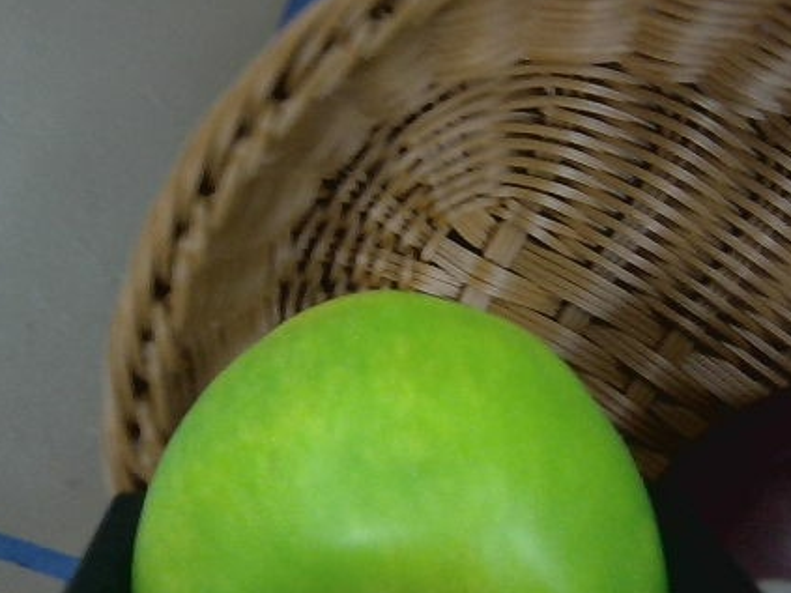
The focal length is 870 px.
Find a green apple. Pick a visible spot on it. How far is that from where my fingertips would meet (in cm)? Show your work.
Where the fingertips would meet: at (387, 517), depth ≈ 16.0 cm
Green apple: at (399, 487), depth ≈ 13.0 cm
Ahead = object depth − fingertip depth = 13.0 − 16.0 = -3.0 cm
Right of the fingertips ≈ 0.0 cm
Down from the fingertips ≈ -1.5 cm
Straight-line distance = √(ahead² + right² + down²) = √((-3.0)² + 0.0² + (-1.5)²) = 3.4 cm
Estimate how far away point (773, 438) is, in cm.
23.5
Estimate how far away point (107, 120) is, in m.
0.257
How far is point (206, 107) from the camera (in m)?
0.257
